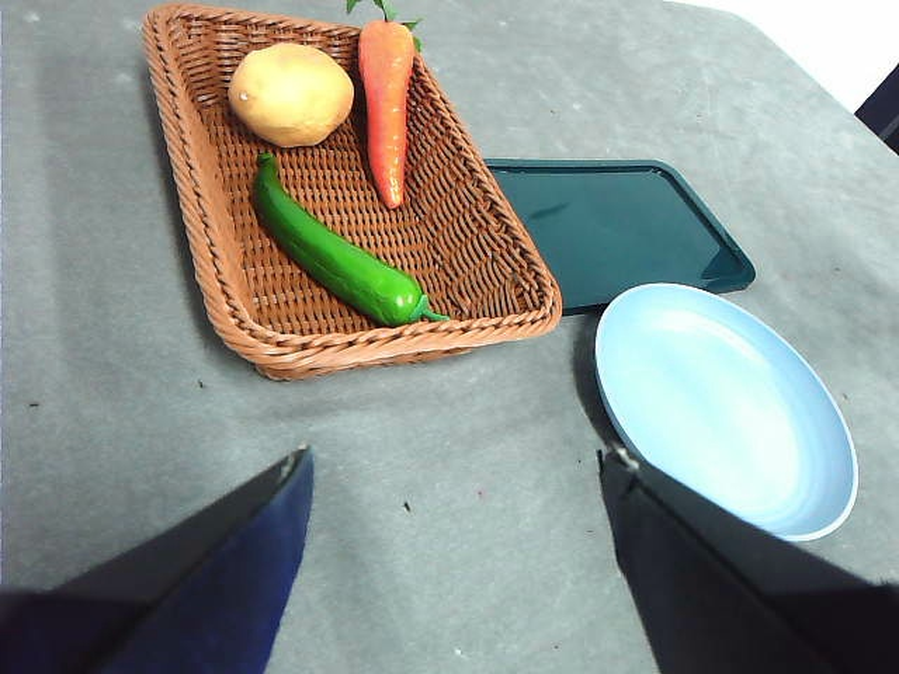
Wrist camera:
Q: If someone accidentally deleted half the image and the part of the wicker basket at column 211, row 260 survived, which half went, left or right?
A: right
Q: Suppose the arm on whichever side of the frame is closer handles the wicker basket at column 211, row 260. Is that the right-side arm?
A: no
